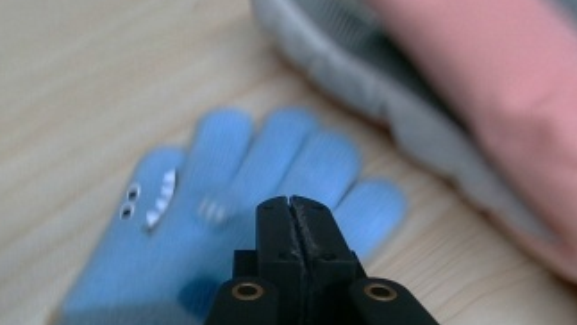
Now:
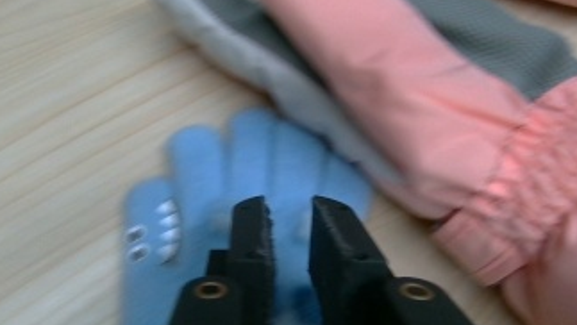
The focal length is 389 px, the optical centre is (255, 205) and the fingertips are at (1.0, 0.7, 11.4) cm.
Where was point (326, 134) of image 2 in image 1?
[454, 177]
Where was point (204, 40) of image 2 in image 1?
[314, 65]
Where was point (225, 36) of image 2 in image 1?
[341, 63]
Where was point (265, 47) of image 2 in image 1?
[388, 77]
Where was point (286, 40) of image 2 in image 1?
[415, 70]
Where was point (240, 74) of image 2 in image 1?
[354, 104]
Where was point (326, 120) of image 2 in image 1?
[459, 162]
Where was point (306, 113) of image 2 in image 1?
[434, 152]
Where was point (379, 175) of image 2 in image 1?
[520, 229]
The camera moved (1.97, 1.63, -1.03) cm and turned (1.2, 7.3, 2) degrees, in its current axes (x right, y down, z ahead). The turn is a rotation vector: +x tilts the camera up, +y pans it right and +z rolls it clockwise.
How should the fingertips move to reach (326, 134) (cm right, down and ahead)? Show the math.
Same point in image 1: (454, 177)
Lens distortion: small
With the camera's turn undone = (454, 177) rotated by (-1.2, -7.3, -2) degrees = (394, 181)
Disparity in x = 394 - 326 = 68 px
Pixels from centre = 394 - 255 = 139 px
Depth = (focal length * move right - pixels from centre * move ahead) / disparity = (389 * 1.97 - 139 * (-1.03)) / 68 = (766.33 - (-143.17)) / 68 = 909.5 / 68 = 13.4 cm
Right of the camera = (x - centre x) * depth / focal length = (326 - 255) * 13.4 / 389 = 2.4 cm
Down from the camera = (y - centre y) * depth / focal length = (134 - 205) * 13.4 / 389 = -2.4 cm
Offset = (right, down, depth) - fingertips = (2.4, -2.4, 13.4) - (1.0, 0.7, 11.4) = (1.4, -3.1, 2.0) cm
If I closed now, would that point be between the fingertips? no
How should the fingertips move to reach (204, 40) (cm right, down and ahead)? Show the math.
Same point in image 1: (314, 65)
Lens distortion: small
With the camera's turn undone = (314, 65) rotated by (-1.2, -7.3, -2) degrees = (259, 74)
Disparity in x = 259 - 204 = 55 px
Pixels from centre = 259 - 255 = 4 px
Depth = (focal length * move right - pixels from centre * move ahead) / disparity = (389 * 1.97 - 4 * (-1.03)) / 55 = (766.33 - (-4.12)) / 55 = 770.45 / 55 = 14.0 cm
Right of the camera = (x - centre x) * depth / focal length = (204 - 255) * 14.0 / 389 = -1.8 cm
Down from the camera = (y - centre y) * depth / focal length = (40 - 205) * 14.0 / 389 = -5.9 cm
Offset = (right, down, depth) - fingertips = (-1.8, -5.9, 14.0) - (1.0, 0.7, 11.4) = (-2.8, -6.6, 2.6) cm
If I closed now, would that point be between the fingertips? no
